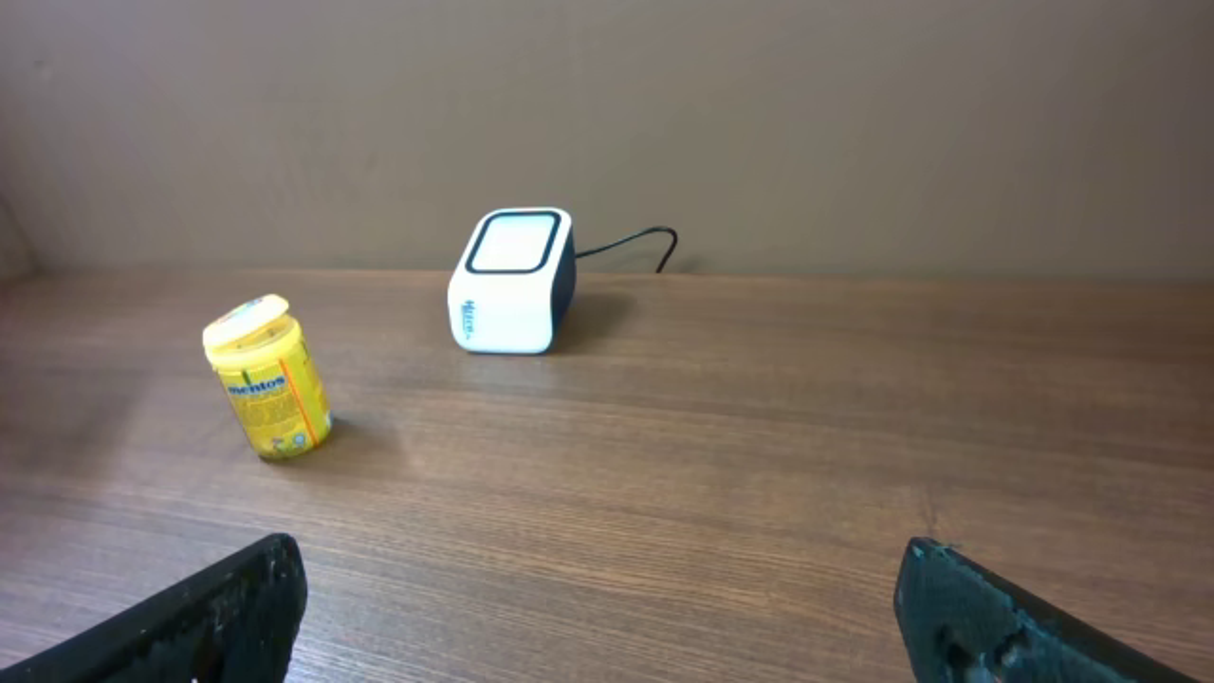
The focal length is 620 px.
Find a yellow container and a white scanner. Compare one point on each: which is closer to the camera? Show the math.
Yellow container: at (258, 357), depth ≈ 38.3 cm
White scanner: at (513, 285), depth ≈ 49.6 cm
Compare the depths: 38.3 < 49.6
Closer: yellow container
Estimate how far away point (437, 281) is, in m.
0.679
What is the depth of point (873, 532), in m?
0.315
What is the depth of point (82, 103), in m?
0.737
